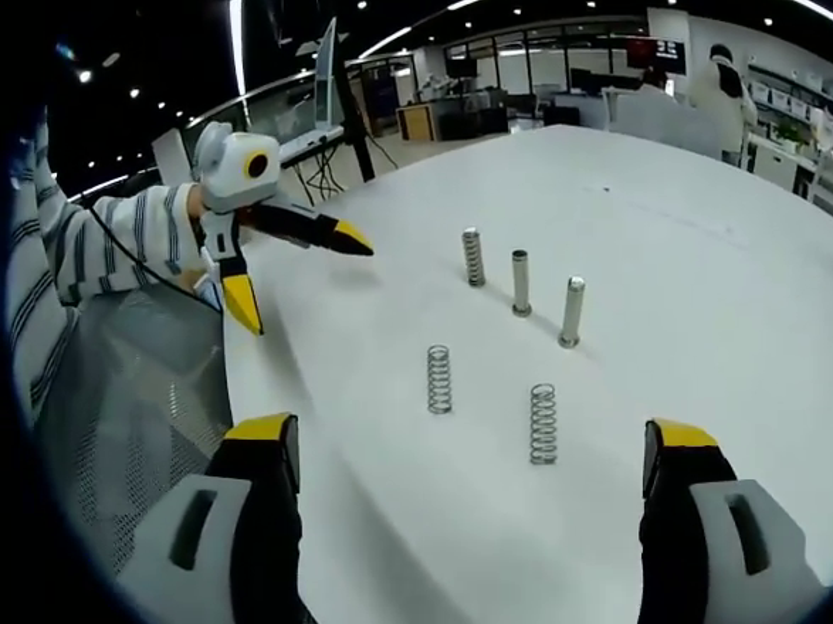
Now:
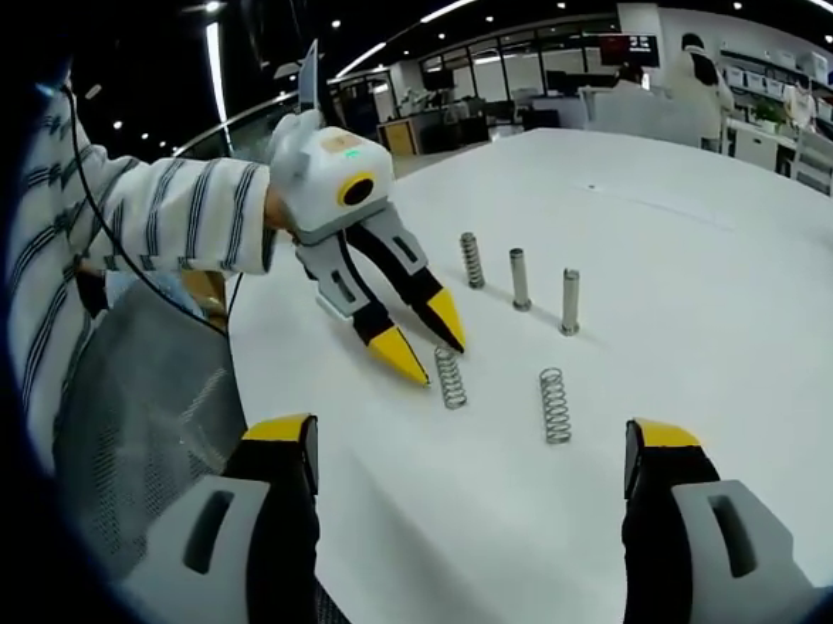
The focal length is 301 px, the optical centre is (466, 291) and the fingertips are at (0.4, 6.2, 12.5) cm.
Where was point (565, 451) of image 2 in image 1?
[550, 471]
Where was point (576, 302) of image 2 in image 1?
[578, 315]
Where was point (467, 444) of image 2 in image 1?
[450, 453]
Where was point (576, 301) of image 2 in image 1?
[579, 313]
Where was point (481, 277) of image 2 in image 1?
[482, 275]
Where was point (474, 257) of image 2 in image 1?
[476, 254]
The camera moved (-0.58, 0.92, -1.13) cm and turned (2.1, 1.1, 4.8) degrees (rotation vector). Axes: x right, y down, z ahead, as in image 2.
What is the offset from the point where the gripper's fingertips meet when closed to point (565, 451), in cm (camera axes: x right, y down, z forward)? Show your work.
Match in image 1: (550, 471)
Lens distortion: too large to triangulate
Depth ~ 16.1 cm
Right of the camera ~ 6.2 cm
Down from the camera ~ 10.0 cm
From the fingertips = (right, down, depth) - fingertips = (6.2, 10.0, 16.1) - (0.4, 6.2, 12.5) = (5.8, 3.8, 3.6) cm
If I closed now, would that point be between the fingertips? no
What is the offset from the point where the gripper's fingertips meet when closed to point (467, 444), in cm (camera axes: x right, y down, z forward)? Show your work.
Match in image 1: (450, 453)
Lens distortion: too large to triangulate
Depth ~ 17.9 cm
Right of the camera ~ 0.1 cm
Down from the camera ~ 10.0 cm
From the fingertips = (right, down, depth) - fingertips = (0.1, 10.0, 17.9) - (0.4, 6.2, 12.5) = (-0.3, 3.8, 5.4) cm
If I closed now, would that point be between the fingertips? no
